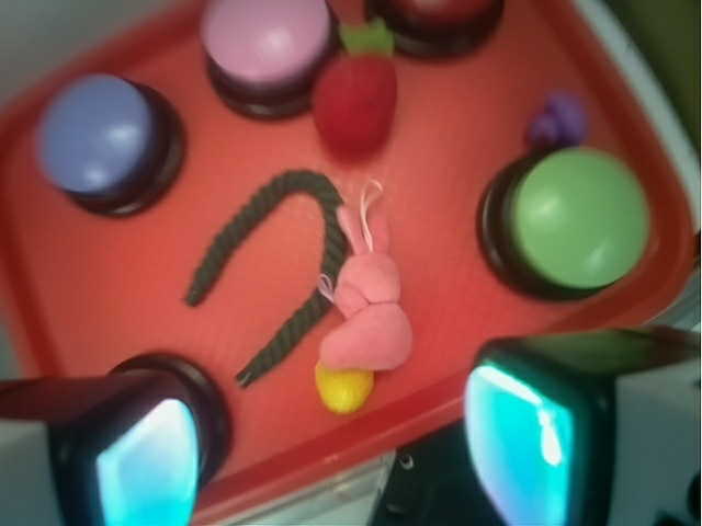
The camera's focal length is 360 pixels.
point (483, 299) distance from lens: 0.209 m.
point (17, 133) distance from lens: 0.226 m.
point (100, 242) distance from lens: 0.223 m.
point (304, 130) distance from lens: 0.222 m.
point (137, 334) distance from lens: 0.217 m.
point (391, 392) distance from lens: 0.207 m.
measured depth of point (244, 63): 0.195 m.
